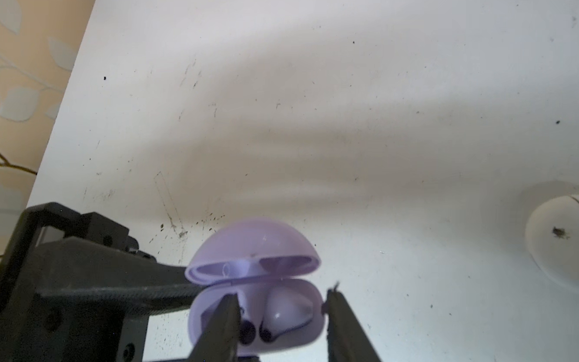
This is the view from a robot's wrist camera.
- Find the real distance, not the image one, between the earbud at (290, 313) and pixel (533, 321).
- 16.7 cm
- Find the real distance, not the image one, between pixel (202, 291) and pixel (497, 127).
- 21.5 cm
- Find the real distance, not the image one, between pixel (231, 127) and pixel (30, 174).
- 46.0 cm
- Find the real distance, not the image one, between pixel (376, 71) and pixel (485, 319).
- 18.5 cm
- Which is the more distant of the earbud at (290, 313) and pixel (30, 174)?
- pixel (30, 174)
